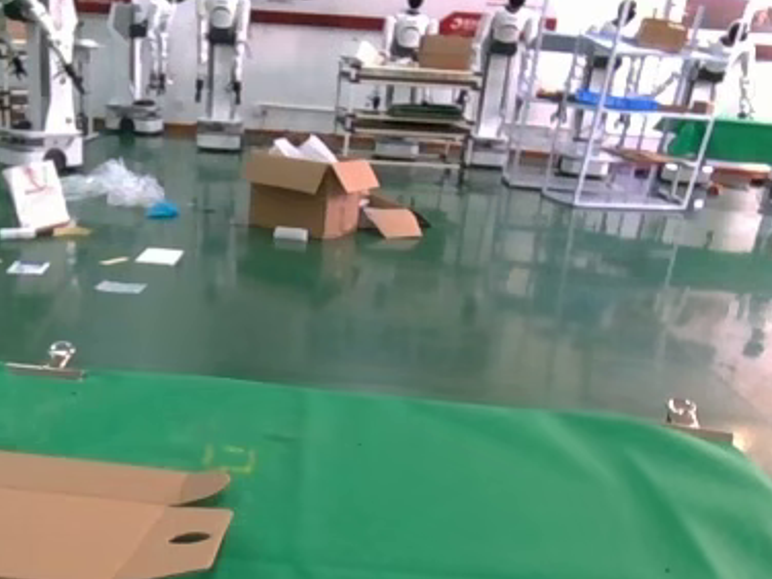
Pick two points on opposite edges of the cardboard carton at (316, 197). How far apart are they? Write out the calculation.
Physical size ≈ 56.3 cm
Edge pixels: (251, 192), (359, 201)
Apparent size = √((359 - 251)² + (201 - 192)²) = 108 px
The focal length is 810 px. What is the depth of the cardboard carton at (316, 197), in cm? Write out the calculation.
Distance from the camera = focal length · physical size / apparent size = 810 · 56.3 / 108 = 422.2 cm
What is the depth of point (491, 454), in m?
0.652
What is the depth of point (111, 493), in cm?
56.2
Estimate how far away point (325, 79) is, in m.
5.722
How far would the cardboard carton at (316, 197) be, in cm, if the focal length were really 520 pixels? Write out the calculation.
Distance from the camera = focal length · physical size / apparent size = 520 · 56.3 / 108 = 271.1 cm
